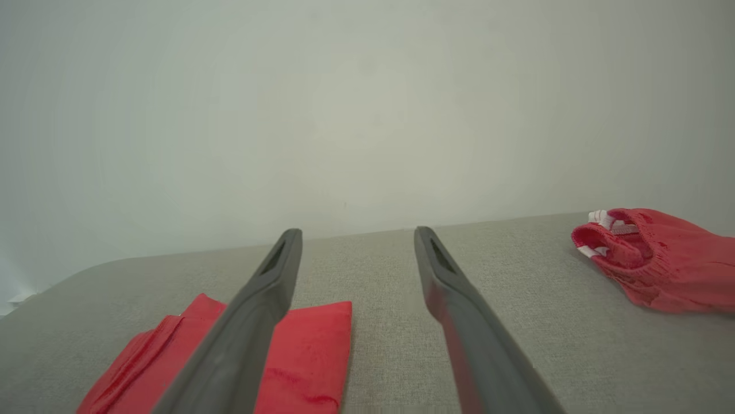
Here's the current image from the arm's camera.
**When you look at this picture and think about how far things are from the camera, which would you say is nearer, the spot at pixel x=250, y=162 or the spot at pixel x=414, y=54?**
The spot at pixel x=414, y=54 is in front.

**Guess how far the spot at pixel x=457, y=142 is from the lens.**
The camera is 562 mm from the spot at pixel x=457, y=142.

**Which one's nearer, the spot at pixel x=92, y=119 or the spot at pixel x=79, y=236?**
The spot at pixel x=92, y=119 is nearer.

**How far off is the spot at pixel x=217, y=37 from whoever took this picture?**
About 529 mm.

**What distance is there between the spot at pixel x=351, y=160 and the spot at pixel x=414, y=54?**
Roughly 226 mm.

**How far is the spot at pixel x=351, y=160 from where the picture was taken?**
Somewhere near 597 mm.

